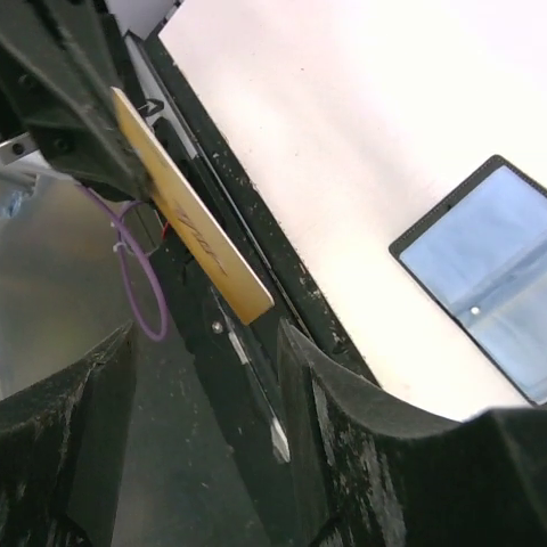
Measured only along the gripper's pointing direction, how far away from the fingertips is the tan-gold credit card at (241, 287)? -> 0.015 m
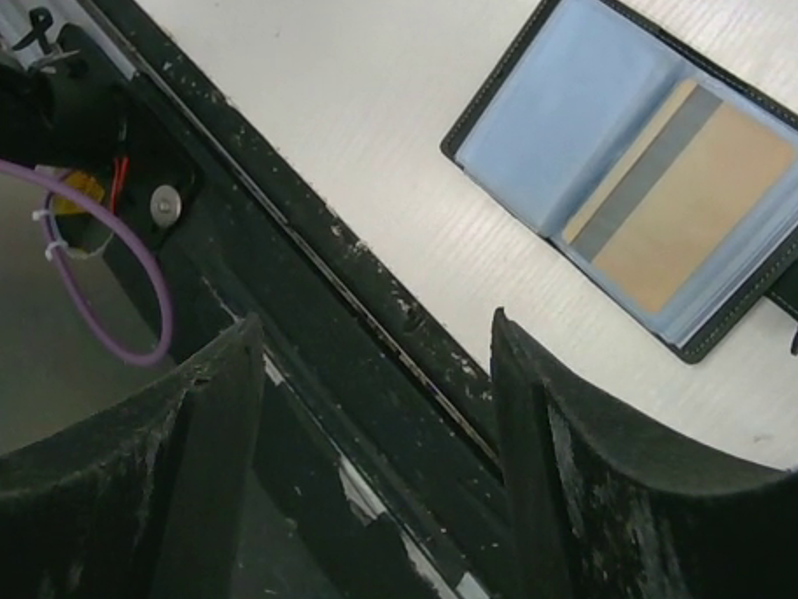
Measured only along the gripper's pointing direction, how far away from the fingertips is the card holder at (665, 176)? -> 0.125 m
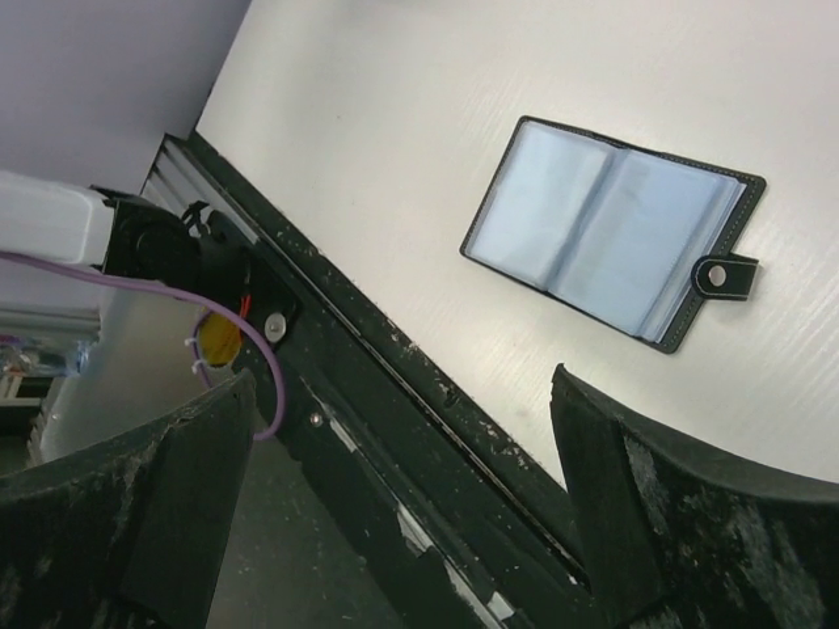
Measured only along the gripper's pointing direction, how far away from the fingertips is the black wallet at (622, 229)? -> 0.148 m
